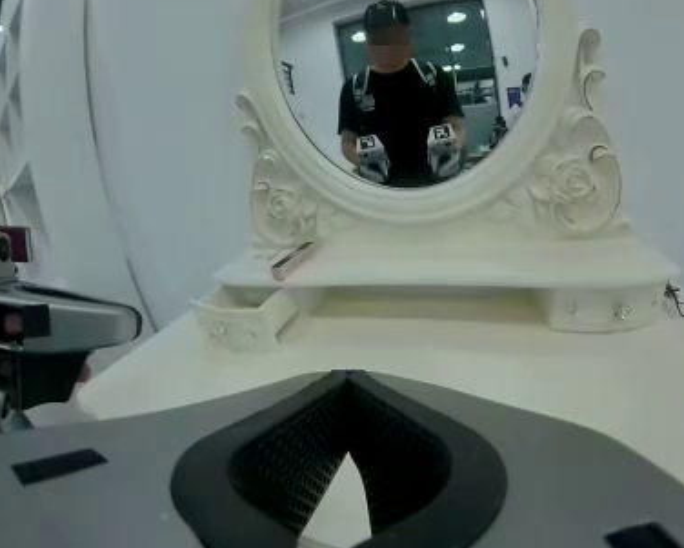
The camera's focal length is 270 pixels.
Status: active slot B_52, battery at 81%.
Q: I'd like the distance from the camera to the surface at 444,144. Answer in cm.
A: 39.5 centimeters
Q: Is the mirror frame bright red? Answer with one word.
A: No
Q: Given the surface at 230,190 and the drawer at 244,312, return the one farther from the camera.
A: The surface at 230,190
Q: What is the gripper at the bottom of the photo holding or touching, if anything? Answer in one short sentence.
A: The gripper doesn't appear to be holding or touching anything.
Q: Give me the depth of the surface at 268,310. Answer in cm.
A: 41.7 centimeters
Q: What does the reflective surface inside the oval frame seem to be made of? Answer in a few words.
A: Mirrored glass
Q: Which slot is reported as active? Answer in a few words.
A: Slot B_52
